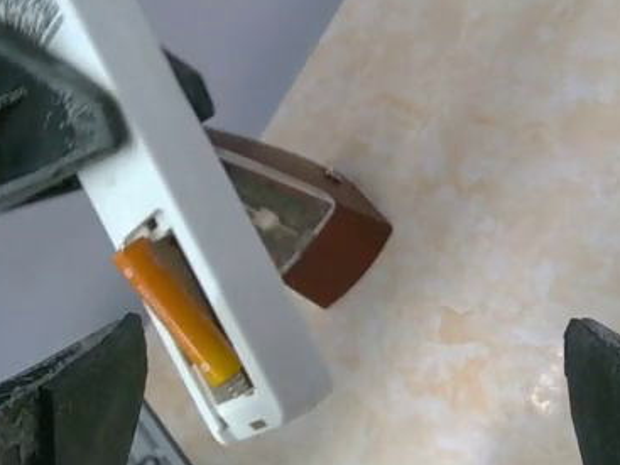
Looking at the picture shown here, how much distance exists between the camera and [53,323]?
2.596ft

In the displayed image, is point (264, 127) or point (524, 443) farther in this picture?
point (264, 127)

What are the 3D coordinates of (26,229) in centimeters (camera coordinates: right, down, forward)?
(-27.3, -0.3, 73.3)

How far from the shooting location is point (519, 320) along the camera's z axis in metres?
0.503

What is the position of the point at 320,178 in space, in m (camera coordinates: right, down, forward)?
(0.010, -0.044, 0.603)

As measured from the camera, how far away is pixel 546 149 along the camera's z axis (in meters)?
0.534

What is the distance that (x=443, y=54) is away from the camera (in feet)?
2.089

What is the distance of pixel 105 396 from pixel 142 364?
22 millimetres

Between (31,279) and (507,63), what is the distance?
19.97 inches

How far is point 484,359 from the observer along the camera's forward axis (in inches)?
20.16

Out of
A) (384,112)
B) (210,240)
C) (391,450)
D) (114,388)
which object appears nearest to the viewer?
(114,388)

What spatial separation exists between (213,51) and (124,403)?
0.662m

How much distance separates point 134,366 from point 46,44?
0.314 feet

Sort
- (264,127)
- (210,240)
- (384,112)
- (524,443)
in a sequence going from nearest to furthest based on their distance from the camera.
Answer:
1. (210,240)
2. (524,443)
3. (384,112)
4. (264,127)

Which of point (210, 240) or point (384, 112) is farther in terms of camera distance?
point (384, 112)

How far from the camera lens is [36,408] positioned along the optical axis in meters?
0.102

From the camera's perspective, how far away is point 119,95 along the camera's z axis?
0.590 feet

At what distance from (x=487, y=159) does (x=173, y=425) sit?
388 millimetres

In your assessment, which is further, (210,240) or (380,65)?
(380,65)

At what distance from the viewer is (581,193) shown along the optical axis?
0.502 metres

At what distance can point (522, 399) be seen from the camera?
482mm

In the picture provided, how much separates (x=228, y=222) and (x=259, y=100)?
64.3cm

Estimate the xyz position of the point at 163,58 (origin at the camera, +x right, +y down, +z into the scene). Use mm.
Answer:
(-37, -45, 191)
